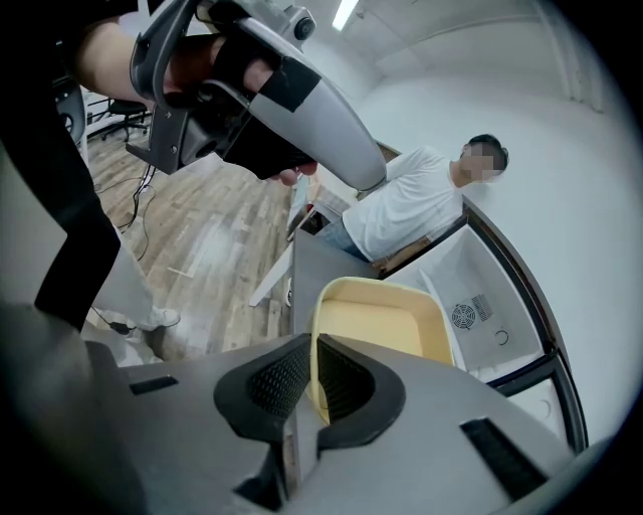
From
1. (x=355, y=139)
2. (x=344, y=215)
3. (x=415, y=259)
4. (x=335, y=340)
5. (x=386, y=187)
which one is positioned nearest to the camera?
(x=355, y=139)

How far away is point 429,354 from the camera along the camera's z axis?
0.471 ft

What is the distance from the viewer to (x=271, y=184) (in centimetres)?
205.5

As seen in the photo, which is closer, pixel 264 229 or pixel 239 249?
pixel 239 249

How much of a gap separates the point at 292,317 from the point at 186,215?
1331mm

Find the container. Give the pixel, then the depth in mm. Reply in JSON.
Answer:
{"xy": [387, 326], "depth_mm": 156}

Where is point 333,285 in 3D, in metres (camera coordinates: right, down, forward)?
(0.012, 0.025, 0.137)

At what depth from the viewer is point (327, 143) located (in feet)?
0.203

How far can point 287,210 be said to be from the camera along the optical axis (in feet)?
6.283

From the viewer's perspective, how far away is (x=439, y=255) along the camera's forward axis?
419mm

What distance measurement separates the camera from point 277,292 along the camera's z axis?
46.93 inches

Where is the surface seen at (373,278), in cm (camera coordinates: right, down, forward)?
(28.7, 11.3, 79.3)

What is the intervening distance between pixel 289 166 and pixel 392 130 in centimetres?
218.3

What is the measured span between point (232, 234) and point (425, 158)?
1.447 metres

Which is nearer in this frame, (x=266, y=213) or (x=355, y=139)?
(x=355, y=139)

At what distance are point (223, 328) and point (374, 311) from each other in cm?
100.8

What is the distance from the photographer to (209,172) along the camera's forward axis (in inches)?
55.51

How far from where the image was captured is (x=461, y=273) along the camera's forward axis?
45.5 centimetres
